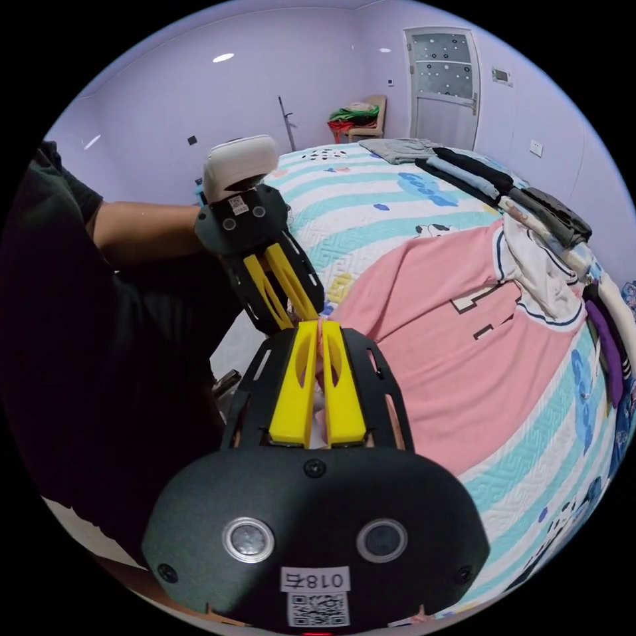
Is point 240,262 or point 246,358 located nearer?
point 240,262

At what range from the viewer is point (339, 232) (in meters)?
0.277

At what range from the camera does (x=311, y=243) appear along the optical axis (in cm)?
29.1

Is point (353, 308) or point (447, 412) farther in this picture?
point (353, 308)

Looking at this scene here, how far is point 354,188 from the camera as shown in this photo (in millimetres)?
350

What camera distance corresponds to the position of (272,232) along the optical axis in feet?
0.467

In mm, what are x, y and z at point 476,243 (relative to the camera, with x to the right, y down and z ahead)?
(266, -129, 236)

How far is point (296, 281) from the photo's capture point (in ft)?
0.480

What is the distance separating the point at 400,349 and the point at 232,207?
0.199 m

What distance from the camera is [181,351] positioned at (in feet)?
0.722

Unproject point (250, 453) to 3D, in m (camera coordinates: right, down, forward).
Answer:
(-0.021, 0.041, 0.046)

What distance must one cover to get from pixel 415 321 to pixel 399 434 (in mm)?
148

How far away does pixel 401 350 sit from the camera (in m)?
0.174

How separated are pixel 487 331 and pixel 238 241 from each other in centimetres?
26.7

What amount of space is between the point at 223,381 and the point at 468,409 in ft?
2.349

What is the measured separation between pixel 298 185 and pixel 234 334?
0.634m

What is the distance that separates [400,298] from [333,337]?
127 mm

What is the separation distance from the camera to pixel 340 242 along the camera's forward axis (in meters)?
0.267

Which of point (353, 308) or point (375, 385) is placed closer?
point (375, 385)

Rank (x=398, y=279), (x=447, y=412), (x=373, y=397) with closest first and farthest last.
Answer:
(x=373, y=397), (x=447, y=412), (x=398, y=279)

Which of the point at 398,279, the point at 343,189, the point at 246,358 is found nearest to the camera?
the point at 398,279

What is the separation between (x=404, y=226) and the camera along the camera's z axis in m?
0.270

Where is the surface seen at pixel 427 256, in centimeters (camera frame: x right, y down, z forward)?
(14.7, -8.4, 22.1)
